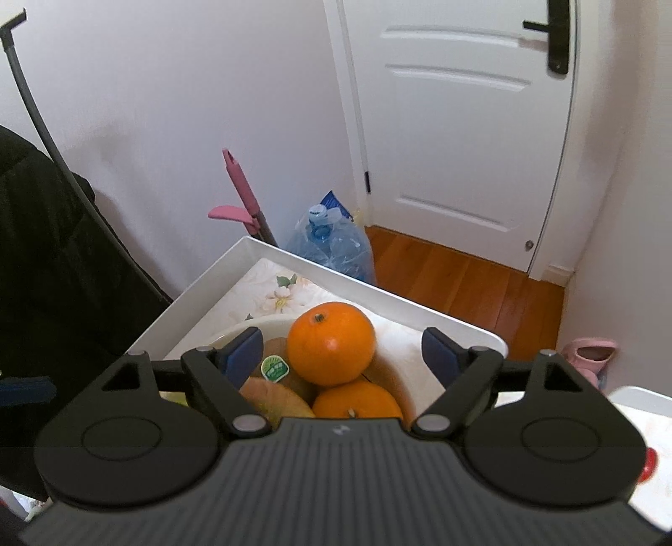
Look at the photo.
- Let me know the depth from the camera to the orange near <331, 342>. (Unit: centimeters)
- 17.6 cm
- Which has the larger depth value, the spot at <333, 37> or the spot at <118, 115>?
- The spot at <333, 37>
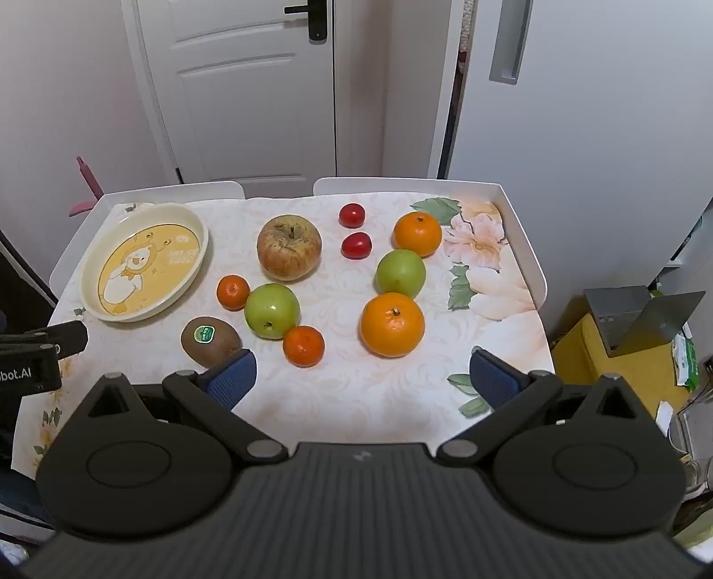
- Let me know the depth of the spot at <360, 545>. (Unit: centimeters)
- 3.4 cm
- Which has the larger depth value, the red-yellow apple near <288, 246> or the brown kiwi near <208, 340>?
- The red-yellow apple
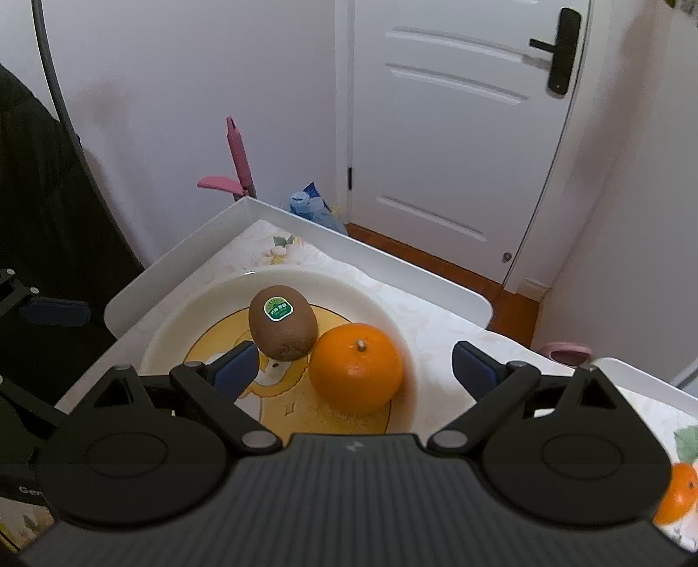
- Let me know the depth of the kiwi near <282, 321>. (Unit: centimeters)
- 21.9 cm
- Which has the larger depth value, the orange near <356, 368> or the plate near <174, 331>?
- The plate
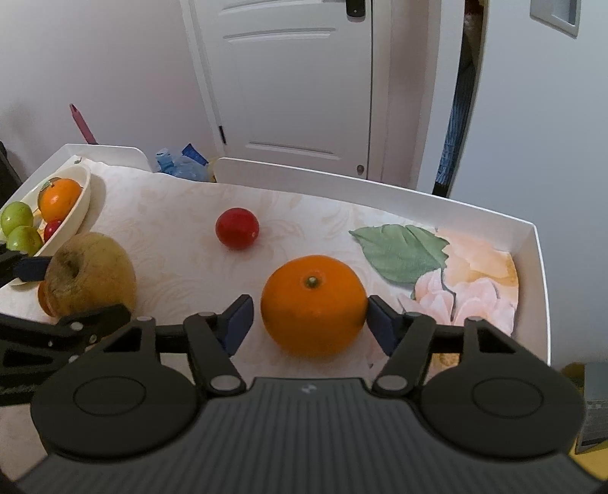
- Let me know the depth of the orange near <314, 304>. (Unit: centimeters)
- 12.0 cm
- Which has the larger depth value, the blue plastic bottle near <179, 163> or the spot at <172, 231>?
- The blue plastic bottle near <179, 163>
